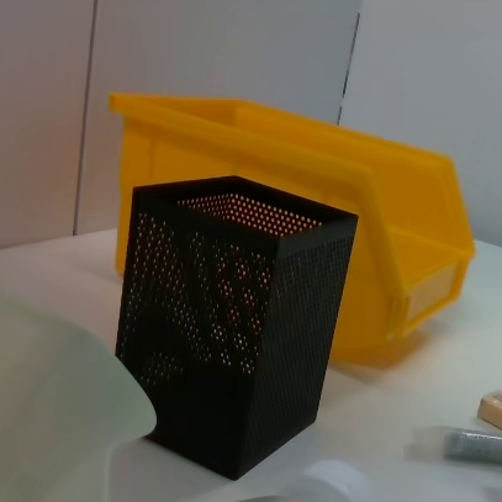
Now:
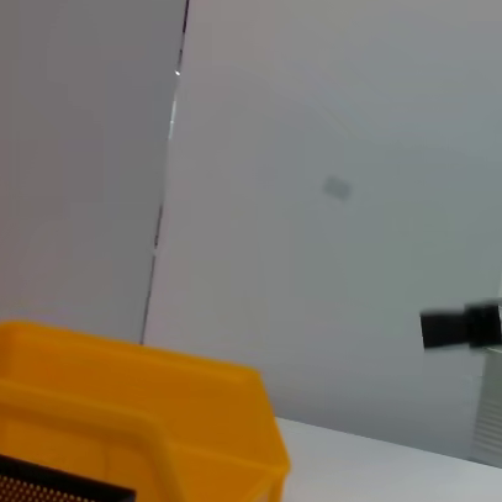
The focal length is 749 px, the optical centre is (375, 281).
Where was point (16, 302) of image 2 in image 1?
[232, 93]
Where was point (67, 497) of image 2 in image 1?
[299, 217]
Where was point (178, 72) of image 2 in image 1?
out of view
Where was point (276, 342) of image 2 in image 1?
[458, 163]
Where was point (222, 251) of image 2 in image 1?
[414, 67]
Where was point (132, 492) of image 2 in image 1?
[355, 216]
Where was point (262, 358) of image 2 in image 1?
hidden
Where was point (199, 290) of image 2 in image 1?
[388, 106]
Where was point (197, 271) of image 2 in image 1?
[388, 87]
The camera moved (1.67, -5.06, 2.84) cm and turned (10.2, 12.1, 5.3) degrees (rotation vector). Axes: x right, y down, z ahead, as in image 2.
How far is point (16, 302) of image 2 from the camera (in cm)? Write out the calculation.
In image 1: (232, 93)
Lens distortion: small
With the camera's turn undone = (232, 93) rotated by (-10.2, -12.1, -5.3) degrees = (53, 244)
Shift in y = 244 - 302 = -58 px
Pixels from centre = 244 - 281 = -37 px
Depth = (focal length * move down - pixels from centre * move ahead) / shift = (749 * (-5.06) - (-37) * 2.84) / (-58) = (-3789.94 - (-105.08)) / (-58) = -3684.86 / (-58) = 63.5 cm
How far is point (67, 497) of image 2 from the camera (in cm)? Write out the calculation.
In image 1: (299, 217)
Lens distortion: small
With the camera's turn undone = (299, 217) rotated by (-10.2, -12.1, -5.3) degrees = (133, 366)
Shift in y = 366 - 497 = -131 px
Pixels from centre = 366 - 281 = 85 px
Depth = (focal length * move down - pixels from centre * move ahead) / shift = (749 * (-5.06) - 85 * 2.84) / (-131) = (-3789.94 - 241.4) / (-131) = -4031.34 / (-131) = 30.8 cm
